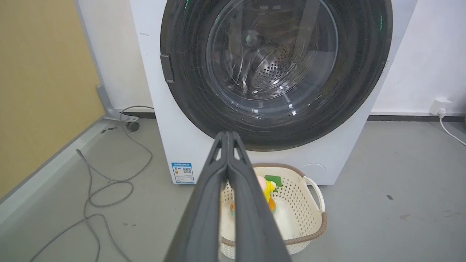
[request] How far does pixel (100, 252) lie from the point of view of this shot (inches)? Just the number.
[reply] 20.0
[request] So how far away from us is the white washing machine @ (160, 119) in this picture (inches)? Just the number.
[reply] 20.5
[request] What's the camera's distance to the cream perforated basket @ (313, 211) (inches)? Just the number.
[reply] 19.2
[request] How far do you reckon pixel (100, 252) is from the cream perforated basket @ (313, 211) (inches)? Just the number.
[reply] 25.0
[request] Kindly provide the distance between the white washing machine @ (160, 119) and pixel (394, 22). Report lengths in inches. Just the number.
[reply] 24.6
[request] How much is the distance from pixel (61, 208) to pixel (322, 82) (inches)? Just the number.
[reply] 38.3
